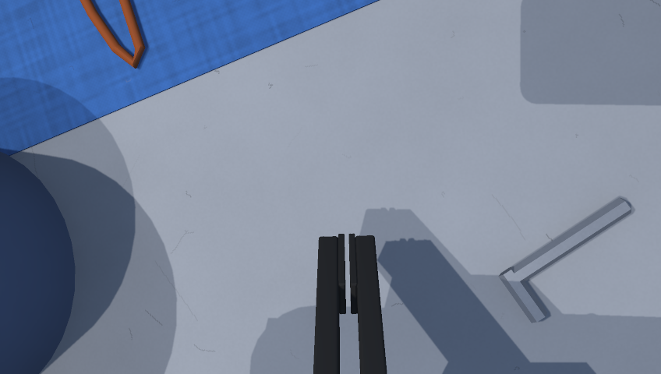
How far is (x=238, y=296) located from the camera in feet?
0.524

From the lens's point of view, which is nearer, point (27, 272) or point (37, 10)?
point (27, 272)

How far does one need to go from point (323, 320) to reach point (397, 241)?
0.051 m

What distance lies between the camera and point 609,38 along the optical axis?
14.6cm

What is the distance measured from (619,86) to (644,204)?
1.22 inches

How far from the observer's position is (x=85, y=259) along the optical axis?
16.8 centimetres

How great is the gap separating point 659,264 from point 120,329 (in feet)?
0.490

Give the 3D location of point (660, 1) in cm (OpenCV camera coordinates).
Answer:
(8.5, -4.8, 14.4)

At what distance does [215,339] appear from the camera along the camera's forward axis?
0.526ft

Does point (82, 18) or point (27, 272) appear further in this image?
point (82, 18)

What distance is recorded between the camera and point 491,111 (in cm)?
15.0

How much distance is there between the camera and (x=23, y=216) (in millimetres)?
152

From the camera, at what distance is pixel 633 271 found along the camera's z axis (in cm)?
14.3

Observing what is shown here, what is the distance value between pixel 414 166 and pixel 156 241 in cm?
7.8

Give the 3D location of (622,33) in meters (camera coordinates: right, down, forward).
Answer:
(0.076, -0.040, 0.145)

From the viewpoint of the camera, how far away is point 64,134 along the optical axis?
0.171m

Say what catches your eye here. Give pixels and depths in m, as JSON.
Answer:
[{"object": "hex key", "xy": [556, 253], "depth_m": 0.142}]
